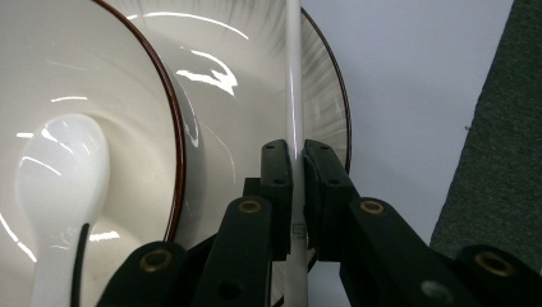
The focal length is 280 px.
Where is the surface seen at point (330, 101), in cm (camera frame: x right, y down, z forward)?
(2.5, -2.2, 11.7)

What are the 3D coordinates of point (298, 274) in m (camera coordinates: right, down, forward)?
(0.009, 0.039, 0.090)

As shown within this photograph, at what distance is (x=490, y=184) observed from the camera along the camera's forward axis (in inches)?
29.56

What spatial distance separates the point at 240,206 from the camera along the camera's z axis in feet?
0.235

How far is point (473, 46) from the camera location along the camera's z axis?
151 millimetres

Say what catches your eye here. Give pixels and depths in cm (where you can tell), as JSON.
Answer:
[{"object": "bowl", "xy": [96, 77]}, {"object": "spoon", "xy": [54, 173]}, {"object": "plate", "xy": [329, 101], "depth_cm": 11.8}]

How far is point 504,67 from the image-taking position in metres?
0.807

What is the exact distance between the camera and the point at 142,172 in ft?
0.446

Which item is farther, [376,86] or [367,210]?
[376,86]

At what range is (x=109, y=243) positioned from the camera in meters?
0.132

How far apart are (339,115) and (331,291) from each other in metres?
0.082

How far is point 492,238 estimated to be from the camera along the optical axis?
725 millimetres

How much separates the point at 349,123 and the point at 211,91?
7.3 cm

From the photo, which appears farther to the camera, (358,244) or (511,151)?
(511,151)

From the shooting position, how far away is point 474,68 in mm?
148
